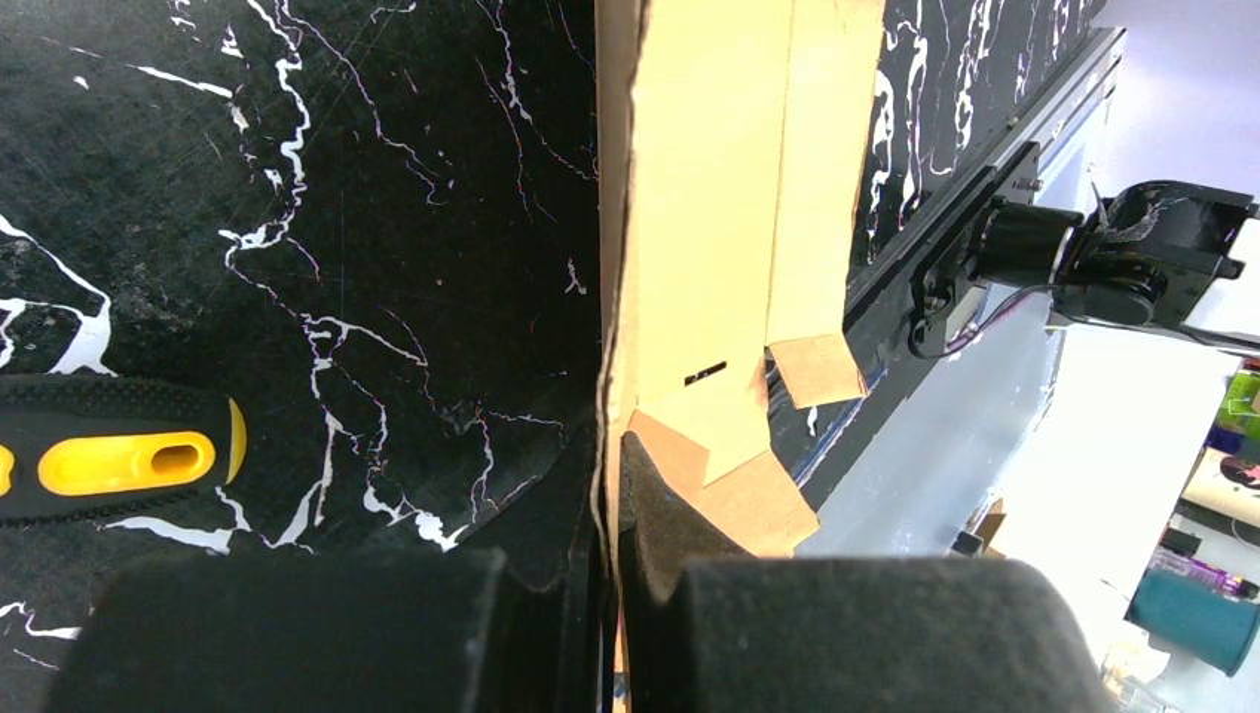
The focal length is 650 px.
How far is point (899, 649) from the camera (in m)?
0.031
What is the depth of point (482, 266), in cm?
20.6
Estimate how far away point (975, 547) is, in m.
0.816
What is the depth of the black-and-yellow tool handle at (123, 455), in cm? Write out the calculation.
Actual size ≈ 2.6 cm
Endpoints: (123, 378), (123, 504)
Size in the image = 504 − 378 = 126 px
Depth = focal length × actual size / size in the image = 650 × 2.6 / 126 = 13.4 cm
